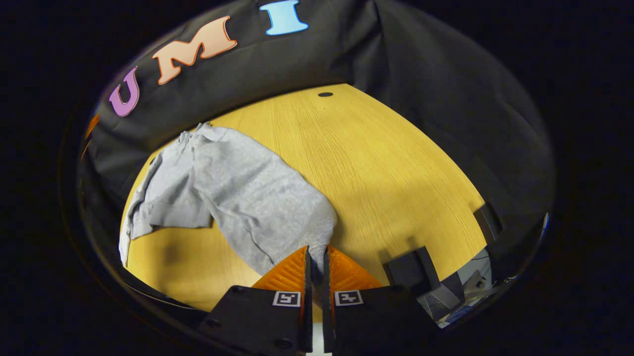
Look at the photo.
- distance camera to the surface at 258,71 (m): 0.450
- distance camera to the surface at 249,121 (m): 0.469
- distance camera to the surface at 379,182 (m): 0.237
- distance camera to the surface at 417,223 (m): 0.182
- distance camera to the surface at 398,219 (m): 0.192
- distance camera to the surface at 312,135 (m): 0.350
